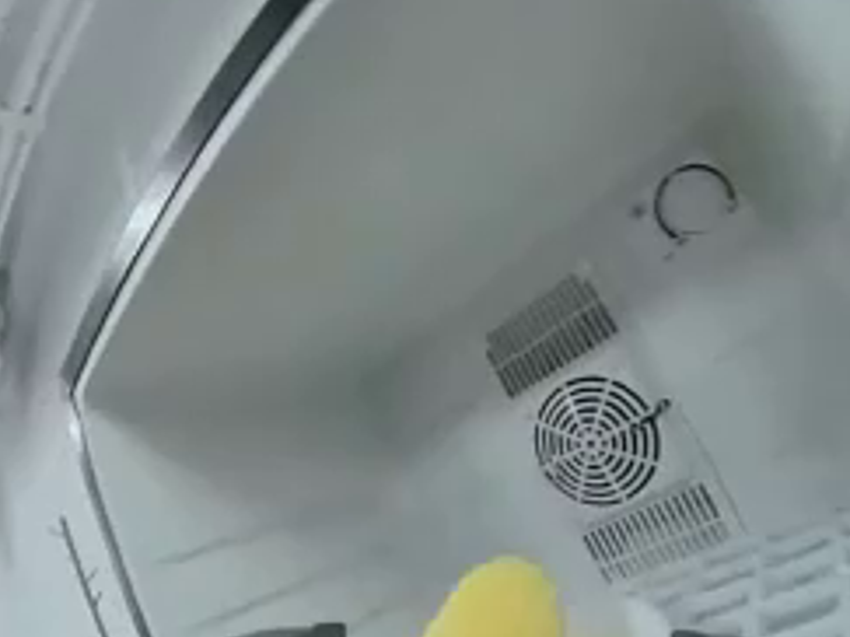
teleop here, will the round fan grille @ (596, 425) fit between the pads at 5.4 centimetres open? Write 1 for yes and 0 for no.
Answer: 0
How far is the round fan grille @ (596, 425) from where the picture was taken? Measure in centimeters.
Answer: Roughly 31.3 centimetres
